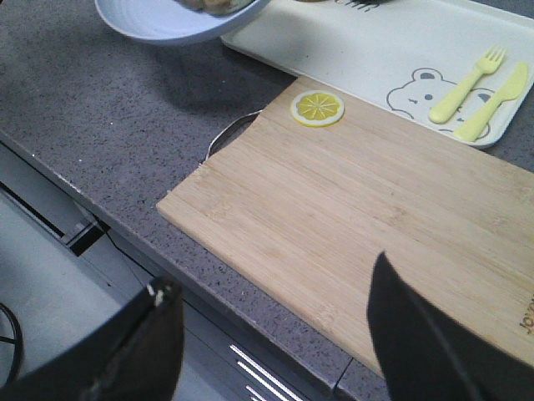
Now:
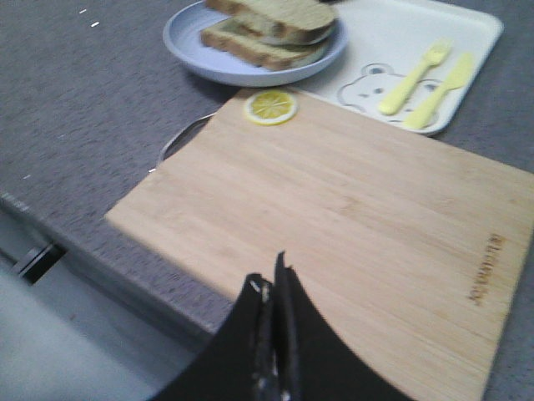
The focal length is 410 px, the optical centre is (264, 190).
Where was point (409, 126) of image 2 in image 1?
[460, 137]
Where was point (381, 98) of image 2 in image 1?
[431, 105]
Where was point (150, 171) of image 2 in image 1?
[197, 165]
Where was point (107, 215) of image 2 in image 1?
[156, 205]
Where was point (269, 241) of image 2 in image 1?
[314, 246]
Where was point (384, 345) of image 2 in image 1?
hidden
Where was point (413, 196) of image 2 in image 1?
[463, 211]
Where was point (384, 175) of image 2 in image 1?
[433, 187]
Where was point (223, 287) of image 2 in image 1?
[269, 286]
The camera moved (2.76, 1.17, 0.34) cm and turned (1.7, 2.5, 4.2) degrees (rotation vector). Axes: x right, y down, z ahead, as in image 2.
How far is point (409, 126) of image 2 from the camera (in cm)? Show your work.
Same point in image 1: (460, 137)
Lens distortion: small
Corrected for the turn = (460, 137) rotated by (-1.7, -2.5, -4.2) degrees = (434, 137)
Disparity in x = 434 - 409 = 25 px
Pixels from centre = 434 - 264 = 170 px
Depth = (focal length · move right - pixels from centre · move ahead) / disparity = (410 · 2.76 - 170 · 0.34) / 25 = (1131.6 - 57.8) / 25 = 1073.8 / 25 = 43.0 cm
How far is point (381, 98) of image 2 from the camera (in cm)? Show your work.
Same point in image 1: (431, 105)
Lens distortion: small
Corrected for the turn = (431, 105) rotated by (-1.7, -2.5, -4.2) degrees = (404, 108)
Disparity in x = 404 - 381 = 23 px
Pixels from centre = 404 - 264 = 140 px
Depth = (focal length · move right - pixels from centre · move ahead) / disparity = (410 · 2.76 - 140 · 0.34) / 23 = (1131.6 - 47.6) / 23 = 1084 / 23 = 47.1 cm
